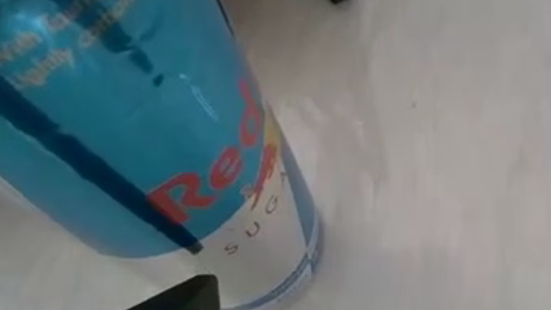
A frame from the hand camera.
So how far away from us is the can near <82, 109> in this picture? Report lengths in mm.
81

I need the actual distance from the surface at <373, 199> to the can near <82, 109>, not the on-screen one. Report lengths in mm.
110

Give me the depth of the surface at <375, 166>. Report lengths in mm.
174

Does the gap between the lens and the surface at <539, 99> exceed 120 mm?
Yes.

